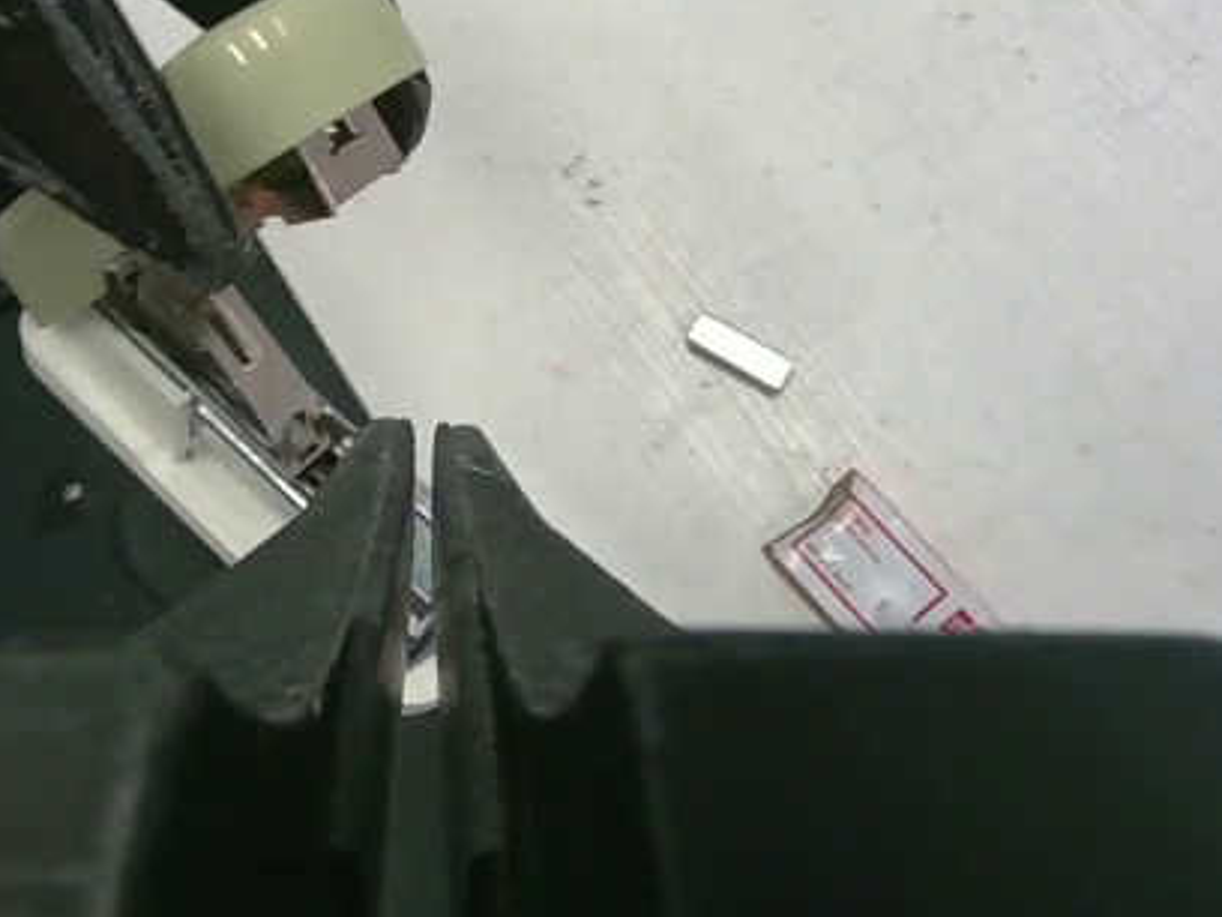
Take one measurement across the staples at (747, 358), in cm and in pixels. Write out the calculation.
True span ≈ 3.8 cm
Edges: (692, 327), (788, 382)
Apparent span = √((788 − 692)² + (382 − 327)²) = 111 px
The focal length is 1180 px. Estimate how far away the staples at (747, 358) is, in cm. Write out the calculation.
Distance = focal length × true span / apparent span = 1180 × 3.8 / 111 = 40.4 cm
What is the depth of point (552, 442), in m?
0.422
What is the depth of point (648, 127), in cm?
45.0
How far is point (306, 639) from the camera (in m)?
0.079
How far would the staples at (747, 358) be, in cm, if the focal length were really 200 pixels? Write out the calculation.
Distance = focal length × true span / apparent span = 200 × 3.8 / 111 = 6.8 cm
